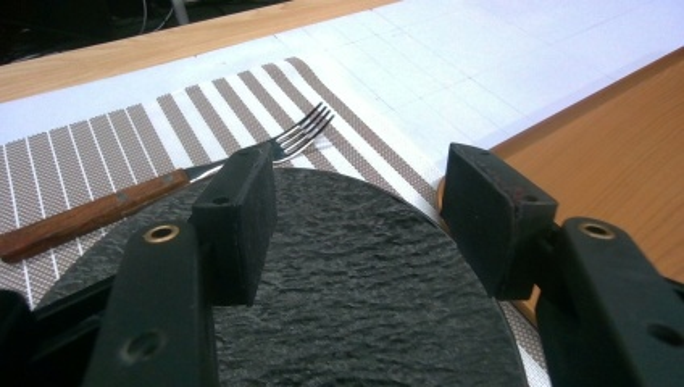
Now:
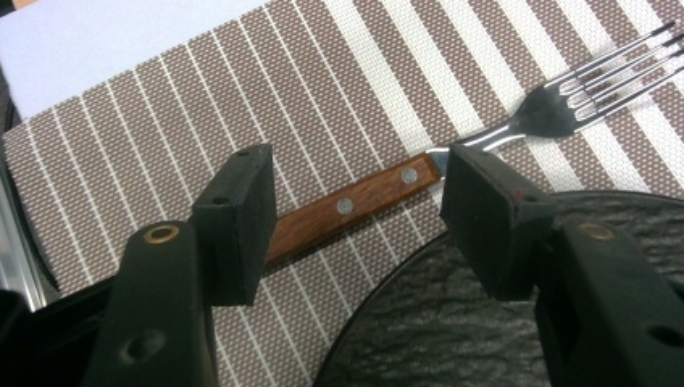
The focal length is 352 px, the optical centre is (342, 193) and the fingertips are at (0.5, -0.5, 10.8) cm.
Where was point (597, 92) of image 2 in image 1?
[298, 141]
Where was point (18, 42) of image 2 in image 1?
out of view
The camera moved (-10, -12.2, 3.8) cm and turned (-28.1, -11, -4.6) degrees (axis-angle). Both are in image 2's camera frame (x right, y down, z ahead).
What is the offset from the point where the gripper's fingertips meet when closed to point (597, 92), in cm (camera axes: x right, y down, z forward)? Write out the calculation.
Match in image 1: (298, 141)
Lens distortion: small
Without the rotation = (298, 141) rotated by (28.1, 11, 4.6) degrees = (378, -68)
Parallax in x = 378 - 597 = -219 px
Pixels from centre = 378 - 342 = 36 px
Depth = (focal length * move right - pixels from centre * move ahead) / parallax = (352 * (-10) - 36 * 3.8) / (-219) = (-3520 - 136.8) / (-219) = -3656.8 / (-219) = 16.7 cm
Right of the camera ~ 12.3 cm
Down from the camera ~ -4.9 cm
From the fingertips = (right, down, depth) - fingertips = (12.3, -4.9, 16.7) - (0.5, -0.5, 10.8) = (11.8, -4.4, 5.9) cm
Is that point where the fingertips would close? no
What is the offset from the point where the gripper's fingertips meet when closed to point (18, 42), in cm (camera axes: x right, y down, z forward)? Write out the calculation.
Match in image 1: out of view, so can't triangulate
Estimated depth ~ 20.7 cm
Right of the camera ~ -19.2 cm
Down from the camera ~ -9.0 cm
From the fingertips = (right, down, depth) - fingertips = (-19.2, -9.0, 20.7) - (0.5, -0.5, 10.8) = (-19.7, -8.5, 9.9) cm
Is that point where the fingertips would close? no
